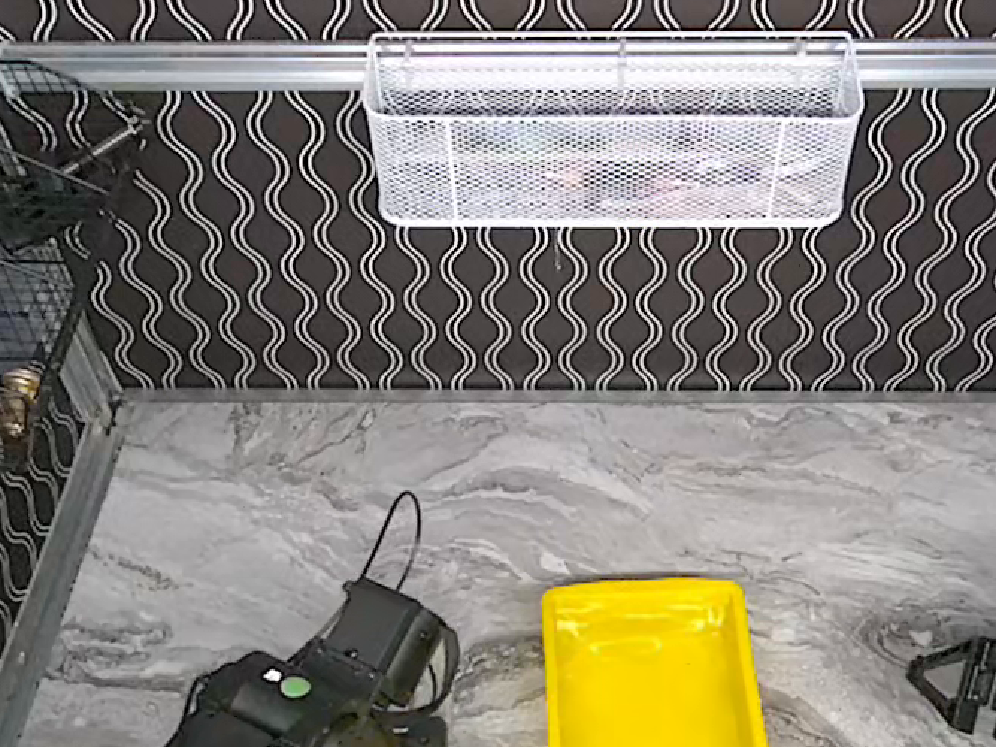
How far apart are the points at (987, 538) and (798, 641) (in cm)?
24.0
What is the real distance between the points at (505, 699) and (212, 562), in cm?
33.8
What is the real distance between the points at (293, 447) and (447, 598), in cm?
25.9
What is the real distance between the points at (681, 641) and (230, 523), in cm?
46.8
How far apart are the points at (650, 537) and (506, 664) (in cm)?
20.0
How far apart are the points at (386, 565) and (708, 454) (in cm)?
35.7
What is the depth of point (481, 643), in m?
1.029
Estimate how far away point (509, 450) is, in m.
1.186
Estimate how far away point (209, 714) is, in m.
0.569
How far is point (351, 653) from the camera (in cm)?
65.6
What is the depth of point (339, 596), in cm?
106.7
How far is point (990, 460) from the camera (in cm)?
117.9
